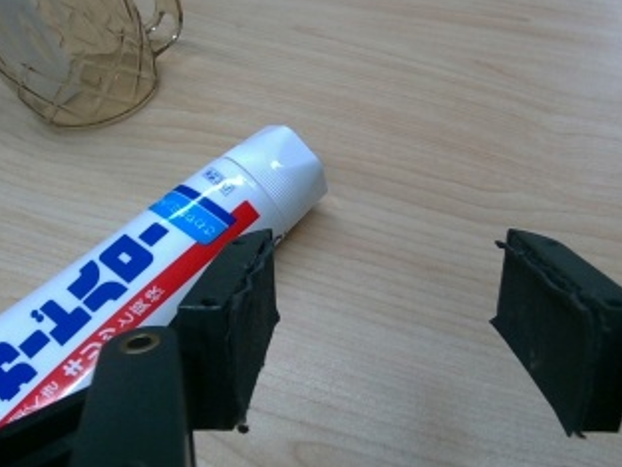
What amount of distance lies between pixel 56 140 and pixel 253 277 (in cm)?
19.8

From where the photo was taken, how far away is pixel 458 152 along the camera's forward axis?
204 mm

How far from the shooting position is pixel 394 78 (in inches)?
9.47

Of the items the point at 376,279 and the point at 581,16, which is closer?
the point at 376,279

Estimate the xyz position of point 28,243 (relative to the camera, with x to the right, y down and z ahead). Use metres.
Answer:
(-0.119, 0.004, 0.194)

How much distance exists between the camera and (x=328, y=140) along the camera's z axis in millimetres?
216

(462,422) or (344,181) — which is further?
(344,181)

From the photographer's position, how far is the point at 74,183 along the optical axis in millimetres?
213

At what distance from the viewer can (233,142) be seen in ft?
0.723

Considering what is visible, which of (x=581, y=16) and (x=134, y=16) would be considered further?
(x=581, y=16)

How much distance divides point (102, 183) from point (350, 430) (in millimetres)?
158

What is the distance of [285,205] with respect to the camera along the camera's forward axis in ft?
0.523

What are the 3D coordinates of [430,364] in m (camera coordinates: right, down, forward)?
(0.042, 0.046, 0.148)

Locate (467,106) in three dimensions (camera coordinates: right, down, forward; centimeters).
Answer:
(8.4, -6.8, 22.3)

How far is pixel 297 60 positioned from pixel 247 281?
0.683 ft

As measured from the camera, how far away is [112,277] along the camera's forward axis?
0.145 m

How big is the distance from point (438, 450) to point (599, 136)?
0.565ft

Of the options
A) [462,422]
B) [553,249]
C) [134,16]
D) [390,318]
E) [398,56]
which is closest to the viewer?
[553,249]

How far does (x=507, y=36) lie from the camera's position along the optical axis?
0.256 metres

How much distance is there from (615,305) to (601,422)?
0.80 inches

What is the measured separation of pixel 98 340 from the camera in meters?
0.138

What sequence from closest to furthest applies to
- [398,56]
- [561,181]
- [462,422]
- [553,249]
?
[553,249], [462,422], [561,181], [398,56]

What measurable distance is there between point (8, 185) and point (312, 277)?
15.3 cm
